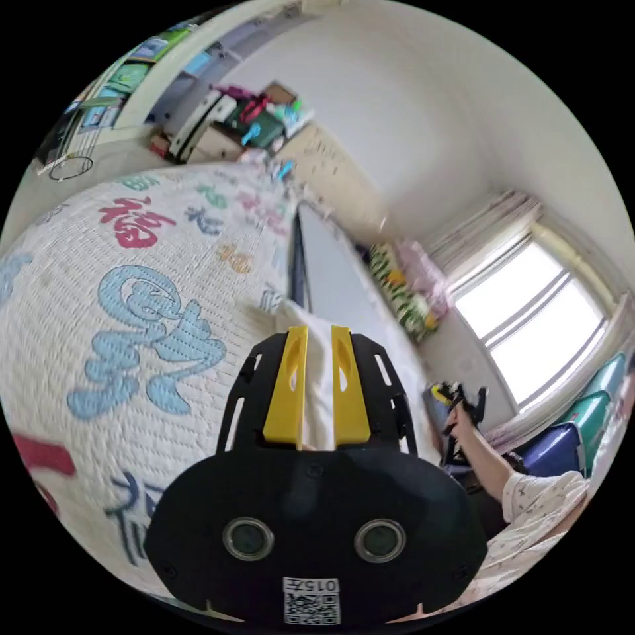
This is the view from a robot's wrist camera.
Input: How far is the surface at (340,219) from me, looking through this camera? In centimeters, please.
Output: 272.4 cm.
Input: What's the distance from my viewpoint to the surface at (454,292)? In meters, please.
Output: About 2.649 m from the camera.
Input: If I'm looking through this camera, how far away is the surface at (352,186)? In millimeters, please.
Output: About 2395 mm from the camera.
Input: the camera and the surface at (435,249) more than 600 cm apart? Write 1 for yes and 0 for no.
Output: 0
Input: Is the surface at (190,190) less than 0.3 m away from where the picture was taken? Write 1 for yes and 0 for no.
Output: 0
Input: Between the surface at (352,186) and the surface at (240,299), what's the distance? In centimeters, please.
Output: It's about 296.5 cm.
